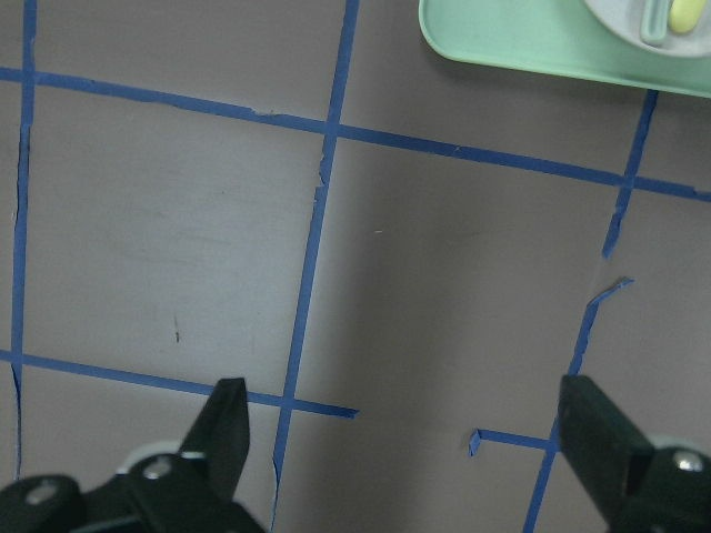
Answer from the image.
(1) Compared with the jaws, is the round off-white plate at pixel (626, 22) on the left or the right?
Solution: right
(2) Vertically, in the gripper's view, how far is the round off-white plate at pixel (626, 22) from the jaws' center line? Report lengths in inches.
Solution: up by 7
(3) Does the TCP fall short of the round off-white plate at pixel (626, 22) after 6 inches along its heading? Write 1 for yes and 0 for no.
Solution: 1
